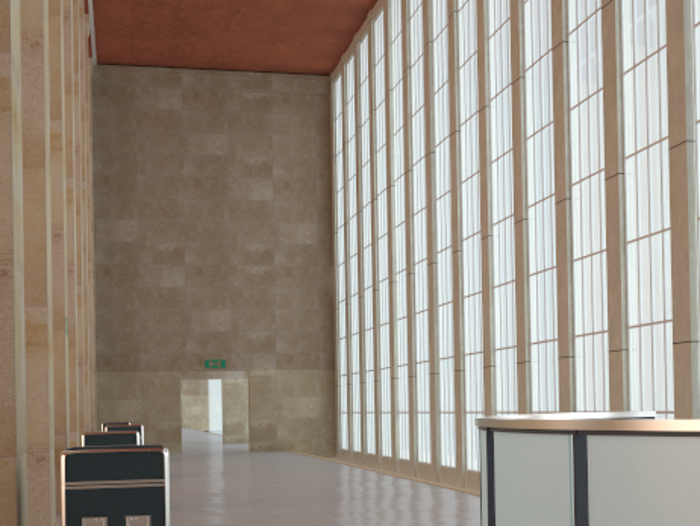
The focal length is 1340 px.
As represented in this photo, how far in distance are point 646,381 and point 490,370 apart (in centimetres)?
1074

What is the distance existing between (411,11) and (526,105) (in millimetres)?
14447

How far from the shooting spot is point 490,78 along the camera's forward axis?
3650 cm

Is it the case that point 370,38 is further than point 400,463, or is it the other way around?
point 370,38

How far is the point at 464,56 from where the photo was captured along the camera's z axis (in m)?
39.2

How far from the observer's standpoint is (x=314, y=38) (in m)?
57.6

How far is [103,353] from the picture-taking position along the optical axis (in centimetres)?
6085

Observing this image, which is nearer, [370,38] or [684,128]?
[684,128]

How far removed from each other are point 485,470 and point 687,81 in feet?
39.7

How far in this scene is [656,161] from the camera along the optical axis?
24856 mm

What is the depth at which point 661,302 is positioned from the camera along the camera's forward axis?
24.5 m

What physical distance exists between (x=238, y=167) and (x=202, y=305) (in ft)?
21.4

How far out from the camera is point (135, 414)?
6077 cm

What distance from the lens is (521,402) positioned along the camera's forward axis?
32.8 meters

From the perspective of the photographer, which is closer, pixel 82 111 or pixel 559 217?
pixel 559 217

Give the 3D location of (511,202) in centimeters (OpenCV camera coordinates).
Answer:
(413, -155, 3434)

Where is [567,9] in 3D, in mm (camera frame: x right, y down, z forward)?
(4849, -5618, 30082)

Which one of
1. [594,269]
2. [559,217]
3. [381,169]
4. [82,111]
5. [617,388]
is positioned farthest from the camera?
[381,169]

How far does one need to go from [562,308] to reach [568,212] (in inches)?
83.7

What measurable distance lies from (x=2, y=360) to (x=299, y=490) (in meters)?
17.9

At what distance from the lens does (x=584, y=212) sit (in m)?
28.9

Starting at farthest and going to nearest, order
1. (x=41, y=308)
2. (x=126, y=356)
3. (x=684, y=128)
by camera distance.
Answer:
(x=126, y=356)
(x=684, y=128)
(x=41, y=308)

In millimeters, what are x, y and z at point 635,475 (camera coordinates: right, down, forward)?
(2117, 1571, 9735)
